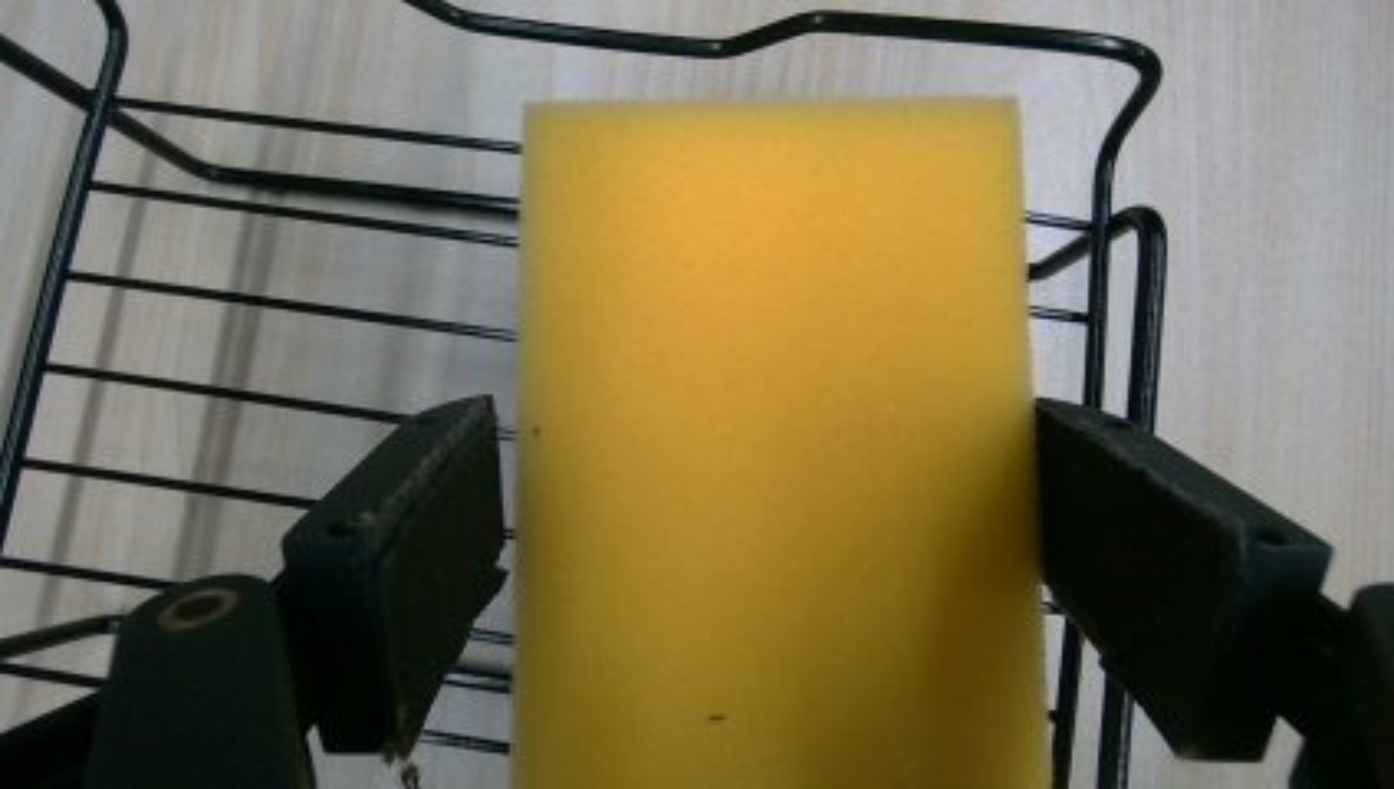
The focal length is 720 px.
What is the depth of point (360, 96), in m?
0.167
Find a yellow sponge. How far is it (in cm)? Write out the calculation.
Position in the image: (780, 573)
Endpoints: (521, 443), (1030, 443)
Size in pixels = 1030 - 521 = 509 px
Real size: about 6.1 cm
Depth = focal length * real size / size in pixels = 720 * 6.1 / 509 = 8.6 cm
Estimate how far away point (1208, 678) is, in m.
0.067
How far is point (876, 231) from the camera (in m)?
0.097
